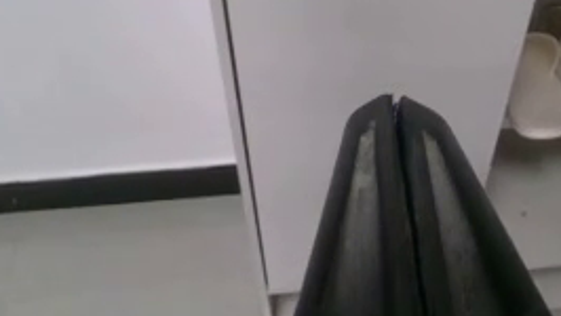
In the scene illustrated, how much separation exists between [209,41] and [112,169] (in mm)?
358

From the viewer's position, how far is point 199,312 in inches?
47.20

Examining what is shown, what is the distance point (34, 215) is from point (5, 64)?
36.7cm

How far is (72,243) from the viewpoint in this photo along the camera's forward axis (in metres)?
1.293

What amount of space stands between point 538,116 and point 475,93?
211 millimetres

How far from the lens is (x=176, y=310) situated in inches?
47.39

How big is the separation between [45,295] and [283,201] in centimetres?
59.4

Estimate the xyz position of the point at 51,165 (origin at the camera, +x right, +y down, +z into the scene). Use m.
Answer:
(-0.398, 0.011, 1.245)

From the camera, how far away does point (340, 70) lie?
0.676 meters

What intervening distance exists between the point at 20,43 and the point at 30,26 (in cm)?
3.8

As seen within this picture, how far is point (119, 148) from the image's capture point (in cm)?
122.1

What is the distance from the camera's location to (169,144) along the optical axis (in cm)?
122.4

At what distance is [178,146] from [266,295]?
346 millimetres

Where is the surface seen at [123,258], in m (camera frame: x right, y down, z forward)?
(-0.280, 0.178, 1.270)

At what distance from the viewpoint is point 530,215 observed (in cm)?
109.0

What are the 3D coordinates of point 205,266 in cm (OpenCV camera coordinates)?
(-13.2, 19.2, 125.0)

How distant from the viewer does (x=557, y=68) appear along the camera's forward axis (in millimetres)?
927

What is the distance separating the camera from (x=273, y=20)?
2.033 feet
